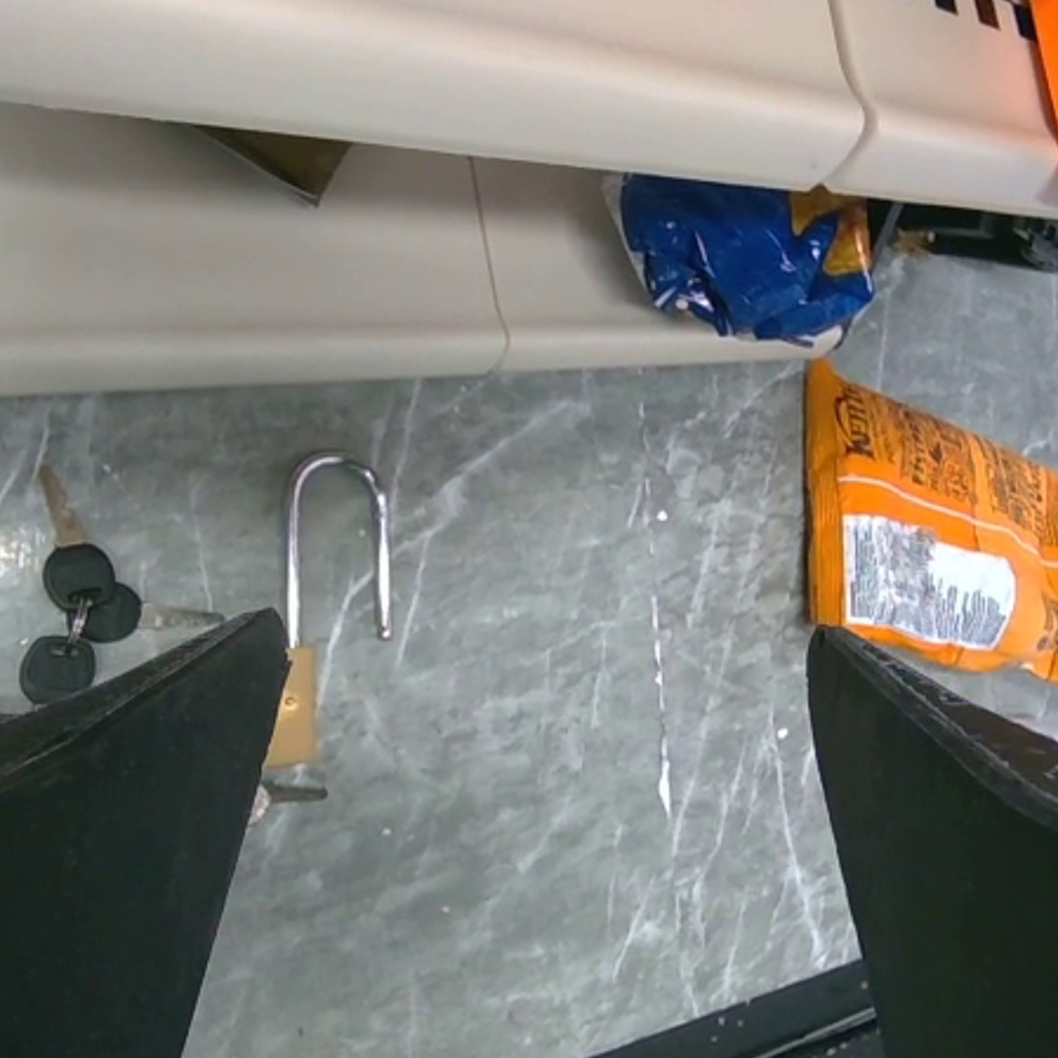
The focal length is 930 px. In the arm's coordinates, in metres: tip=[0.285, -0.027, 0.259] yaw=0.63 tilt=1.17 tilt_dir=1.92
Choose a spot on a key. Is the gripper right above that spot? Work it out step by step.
Key: pixel (78, 571)
Spot straight below the gripper: (214, 685)
Error right in the picture ≈ -0.053 m
Error up in the picture ≈ 0.038 m
Picture right, in the arm's axes = (cos(yaw), sin(yaw)) = (cos(0.63), sin(0.63)) = (0.808, 0.589)
Picture up, in the arm's axes = (-sin(yaw), cos(yaw)) = (-0.589, 0.808)
Move = error right × picture right + error up × picture up = -0.053 × (0.808, 0.589) + 0.038 × (-0.589, 0.808) = (-0.065, -0.001) m
New position = tip + move = (0.285, -0.027) + (-0.065, -0.001) = (0.220, -0.028) m
Length of the move = √((-0.065)² + (-0.001)²) = 0.065 m
Lined up (within 0.02 m)? 0.065 ≥ 0.02, so no
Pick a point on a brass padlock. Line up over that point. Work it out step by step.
Brass padlock: pixel (293, 743)
Spot straight below the gripper: (214, 685)
Error right in the picture ≈ 0.031 m
Error up in the picture ≈ -0.022 m
Picture right, in the arm's axes = (cos(yaw), sin(yaw)) = (cos(0.63), sin(0.63)) = (0.808, 0.589)
Picture up, in the arm's axes = (-sin(yaw), cos(yaw)) = (-0.589, 0.808)
Move = error right × picture right + error up × picture up = 0.031 × (0.808, 0.589) + (-0.022) × (-0.589, 0.808) = (0.038, 0.000) m
New position = tip + move = (0.285, -0.027) + (0.038, 0.000) = (0.323, -0.027) m
Length of the move = √(0.038² + 0.000²) = 0.038 m
Lined up to begin with (within 0.02 m)? 0.038 ≥ 0.02, so no
